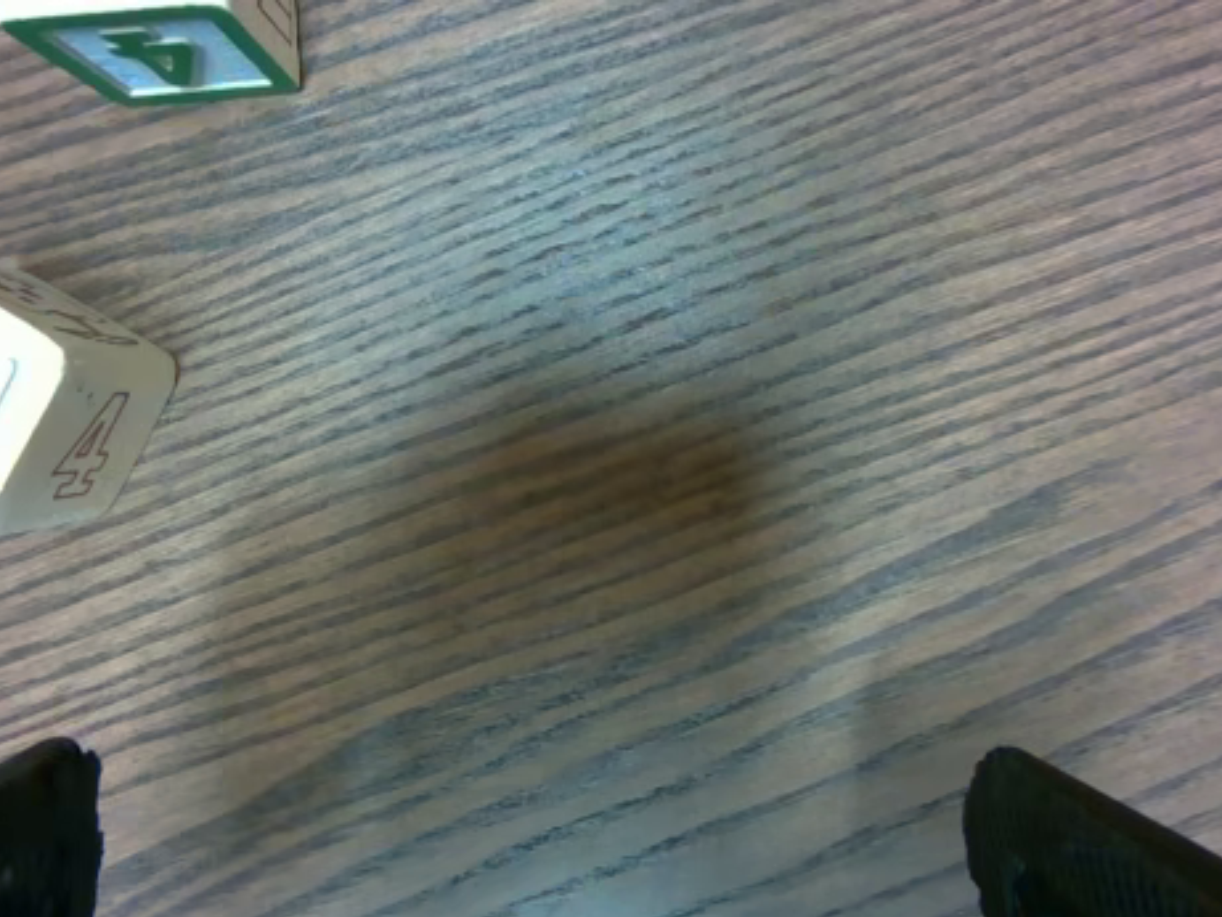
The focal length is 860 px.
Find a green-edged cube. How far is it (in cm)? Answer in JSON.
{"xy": [157, 51], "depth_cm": 11.7}
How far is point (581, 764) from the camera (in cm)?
13.9
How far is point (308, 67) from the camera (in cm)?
13.4
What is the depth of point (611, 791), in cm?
13.9
